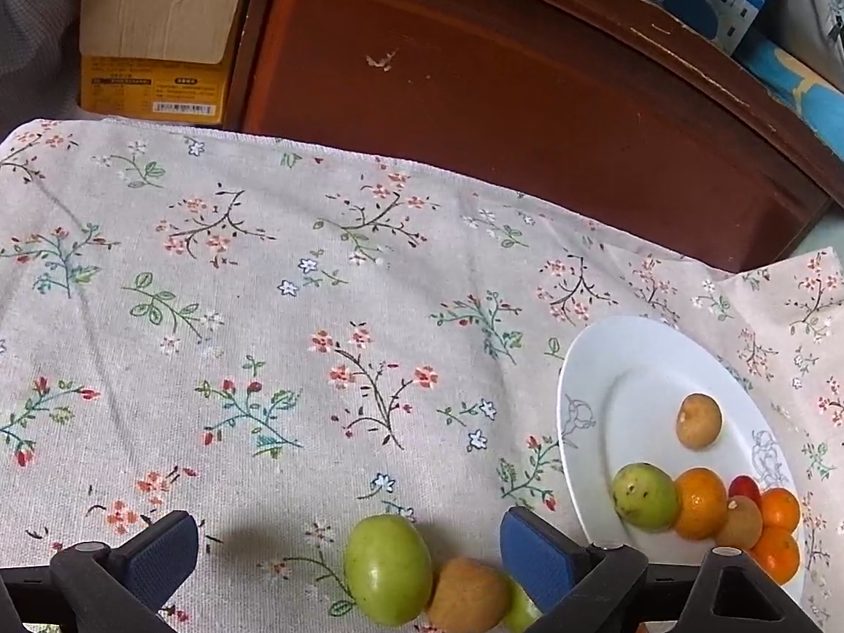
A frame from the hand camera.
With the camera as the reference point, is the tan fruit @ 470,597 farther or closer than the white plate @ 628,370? closer
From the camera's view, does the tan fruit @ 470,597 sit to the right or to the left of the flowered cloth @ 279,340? right
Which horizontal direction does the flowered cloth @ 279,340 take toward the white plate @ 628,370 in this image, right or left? right
